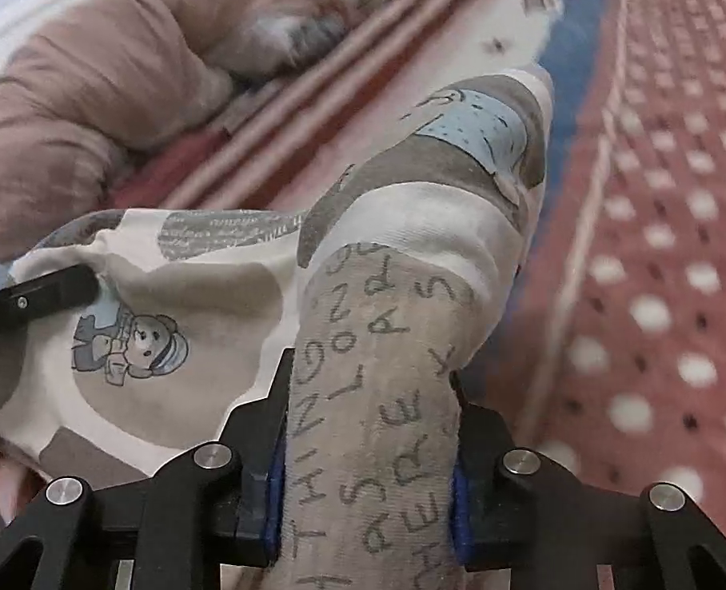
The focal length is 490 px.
depth from camera for the surface at <219, 493>
Round it.
8cm
What's the range from the camera to the surface at <475, 46>? Round it.
63cm
Which object, the surface at <573, 89> or the surface at <33, 177>, has more distance to the camera?
the surface at <33, 177>
Would the surface at <190, 477> be farther from the viewpoint than the surface at <561, 209>? (yes/no)
no
